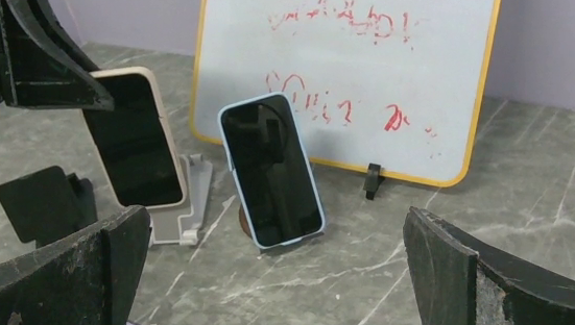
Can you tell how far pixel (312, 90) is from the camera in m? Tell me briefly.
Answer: About 0.529 meters.
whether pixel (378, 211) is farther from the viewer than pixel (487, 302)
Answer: Yes
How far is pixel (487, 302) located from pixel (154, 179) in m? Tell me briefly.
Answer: Estimated: 0.411 meters.
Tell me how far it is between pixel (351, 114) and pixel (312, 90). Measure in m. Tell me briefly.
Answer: They're about 0.055 meters apart.
